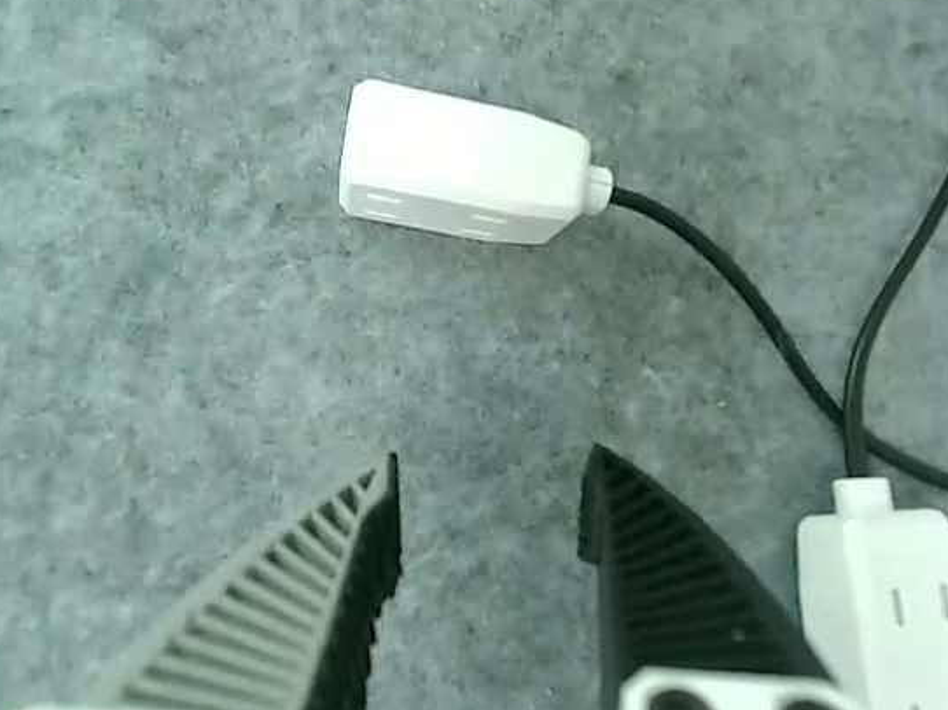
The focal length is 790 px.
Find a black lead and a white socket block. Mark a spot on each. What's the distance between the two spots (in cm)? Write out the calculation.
Black lead: at (744, 294), depth ≈ 18.5 cm
White socket block: at (464, 191), depth ≈ 15.6 cm
Offset in the image plane ≈ 6.8 cm
Depth offset = 18.5 − 15.6 = 2.9 cm
Straight-line distance = √(offset in the image plane² + depth offset²) = √(6.8² + 2.9²) = 7.4 cm
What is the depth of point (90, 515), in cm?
16.5
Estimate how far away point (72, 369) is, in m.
0.169
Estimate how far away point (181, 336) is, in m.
0.172
